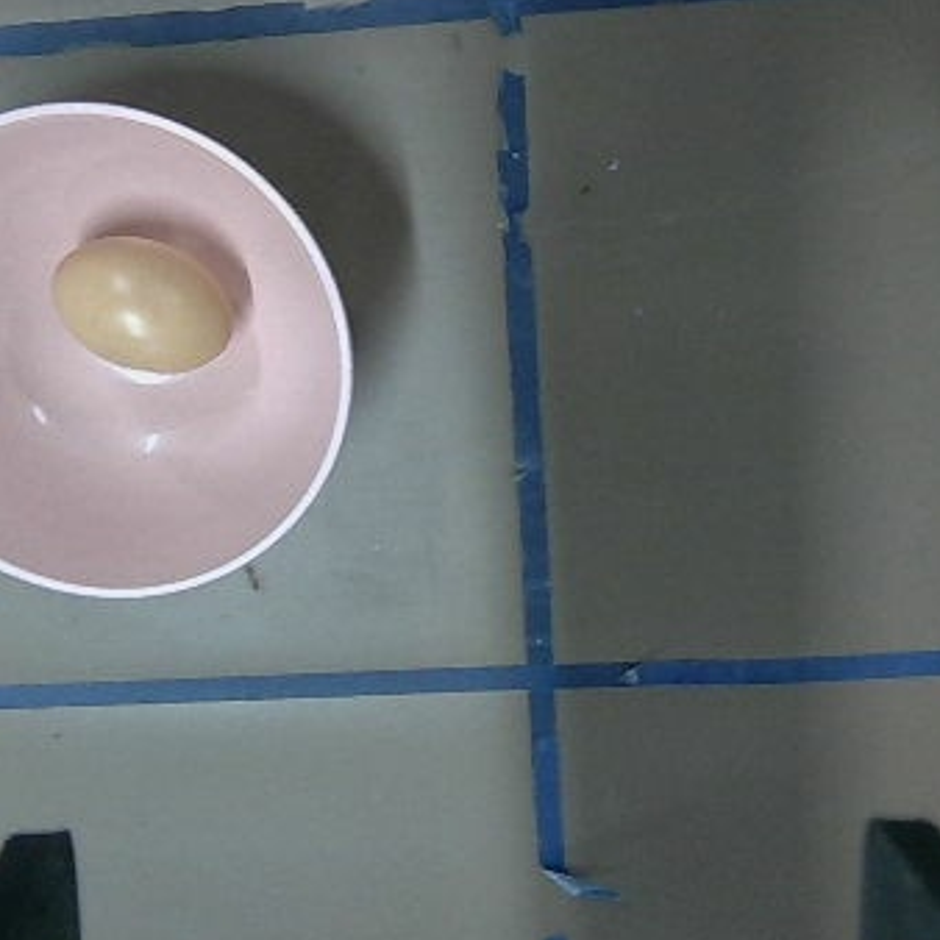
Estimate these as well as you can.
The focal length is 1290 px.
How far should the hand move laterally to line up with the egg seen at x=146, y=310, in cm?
left 7.9 cm

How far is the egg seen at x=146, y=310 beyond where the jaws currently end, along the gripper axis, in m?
0.247 m

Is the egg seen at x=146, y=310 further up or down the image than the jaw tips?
up

